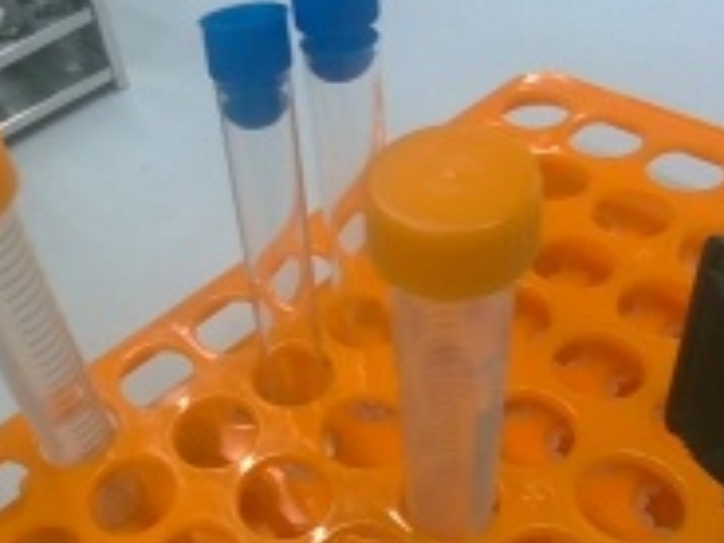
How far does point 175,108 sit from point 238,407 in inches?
8.41

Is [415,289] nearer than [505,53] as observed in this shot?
Yes

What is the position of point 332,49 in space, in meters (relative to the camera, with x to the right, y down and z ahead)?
(-0.006, -0.040, 0.156)

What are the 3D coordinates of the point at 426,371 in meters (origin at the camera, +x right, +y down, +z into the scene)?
(0.009, 0.014, 0.124)

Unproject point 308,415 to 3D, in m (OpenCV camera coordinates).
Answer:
(-0.012, 0.031, 0.183)

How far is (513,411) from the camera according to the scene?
0.186 metres

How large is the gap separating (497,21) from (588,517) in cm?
27.5

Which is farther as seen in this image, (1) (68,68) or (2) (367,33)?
(1) (68,68)

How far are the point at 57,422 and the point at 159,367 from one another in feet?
0.180

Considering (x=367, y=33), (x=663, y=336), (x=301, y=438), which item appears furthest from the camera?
(x=663, y=336)

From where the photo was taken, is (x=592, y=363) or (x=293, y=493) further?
(x=592, y=363)

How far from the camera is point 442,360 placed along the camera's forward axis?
120 millimetres

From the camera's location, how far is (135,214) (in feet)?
1.036

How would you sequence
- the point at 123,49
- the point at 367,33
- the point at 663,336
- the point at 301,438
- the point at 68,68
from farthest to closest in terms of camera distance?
the point at 123,49, the point at 68,68, the point at 663,336, the point at 301,438, the point at 367,33

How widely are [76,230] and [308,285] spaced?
16.1 centimetres

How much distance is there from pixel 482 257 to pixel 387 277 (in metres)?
0.012

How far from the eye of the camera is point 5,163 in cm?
12.7

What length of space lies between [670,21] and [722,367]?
324mm

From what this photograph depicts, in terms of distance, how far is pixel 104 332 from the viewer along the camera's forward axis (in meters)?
0.271

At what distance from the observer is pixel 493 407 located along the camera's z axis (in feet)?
0.442

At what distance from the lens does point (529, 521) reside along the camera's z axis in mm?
163

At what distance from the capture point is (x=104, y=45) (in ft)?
1.207

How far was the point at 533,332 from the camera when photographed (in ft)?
0.664
